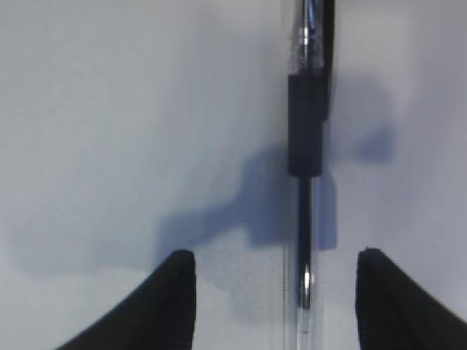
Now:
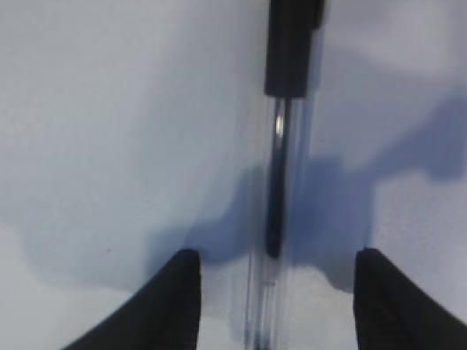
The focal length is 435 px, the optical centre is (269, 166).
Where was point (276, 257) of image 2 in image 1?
[307, 307]
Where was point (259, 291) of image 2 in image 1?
[295, 339]
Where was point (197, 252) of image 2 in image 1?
moved
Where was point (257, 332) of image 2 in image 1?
out of view
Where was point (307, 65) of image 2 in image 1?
[321, 148]
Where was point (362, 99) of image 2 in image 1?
[366, 169]
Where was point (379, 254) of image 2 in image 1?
on the gripper
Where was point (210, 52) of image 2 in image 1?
[243, 145]
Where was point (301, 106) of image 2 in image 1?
[318, 179]
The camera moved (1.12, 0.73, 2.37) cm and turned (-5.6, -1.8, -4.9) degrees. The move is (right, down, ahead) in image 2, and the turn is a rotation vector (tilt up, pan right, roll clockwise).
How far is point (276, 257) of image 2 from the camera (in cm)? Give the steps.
In image 1: (307, 307)
Lens distortion: small
Corrected for the turn = (307, 307) rotated by (5.6, 1.8, 4.9) degrees = (309, 265)
Shift in x = 309 − 276 = 33 px
Pixels from centre = 309 − 269 = 40 px
Depth = (focal length × move right − pixels from centre × move ahead) ÷ shift = (435 × 1.12 − 40 × 2.37) ÷ 33 = (487.2 − 94.8) ÷ 33 = 392.4 ÷ 33 = 11.9 cm
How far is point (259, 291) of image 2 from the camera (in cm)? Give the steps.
In image 1: (295, 339)
Lens distortion: small
Corrected for the turn = (295, 339) rotated by (5.6, 1.8, 4.9) degrees = (295, 294)
Shift in x = 295 − 259 = 36 px
Pixels from centre = 295 − 269 = 26 px
Depth = (focal length × move right − pixels from centre × move ahead) ÷ shift = (435 × 1.12 − 26 × 2.37) ÷ 36 = (487.2 − 61.62) ÷ 36 = 425.58 ÷ 36 = 11.8 cm
